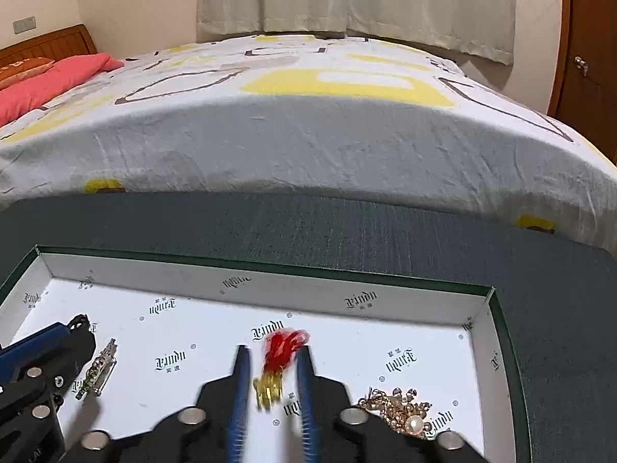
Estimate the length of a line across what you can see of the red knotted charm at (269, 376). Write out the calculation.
Physical size ≈ 4.3 cm
Opposite edges: (257, 403), (291, 330)
Apparent size = √((291 - 257)² + (403 - 330)²) = 81 px
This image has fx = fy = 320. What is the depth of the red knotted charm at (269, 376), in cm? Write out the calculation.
Depth = focal length × physical size / apparent size = 320 × 4.3 / 81 = 17.0 cm
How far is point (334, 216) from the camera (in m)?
0.292
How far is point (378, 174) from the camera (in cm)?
30.8
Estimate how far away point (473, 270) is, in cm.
22.6
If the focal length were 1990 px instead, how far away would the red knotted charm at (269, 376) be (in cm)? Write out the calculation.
Depth = focal length × physical size / apparent size = 1990 × 4.3 / 81 = 105.6 cm
